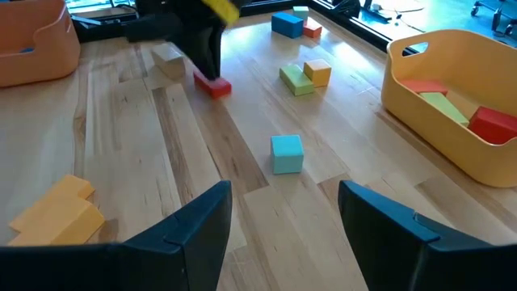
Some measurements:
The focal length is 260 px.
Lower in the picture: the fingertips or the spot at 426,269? the spot at 426,269
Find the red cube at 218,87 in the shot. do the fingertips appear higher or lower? lower
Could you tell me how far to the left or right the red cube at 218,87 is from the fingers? left by 7.4 cm
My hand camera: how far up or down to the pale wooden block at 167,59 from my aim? up by 4.0 cm
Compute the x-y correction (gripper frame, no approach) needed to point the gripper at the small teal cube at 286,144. right by 1.2 cm; down by 3.6 cm
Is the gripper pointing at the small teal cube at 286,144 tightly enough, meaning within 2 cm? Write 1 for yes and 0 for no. 0
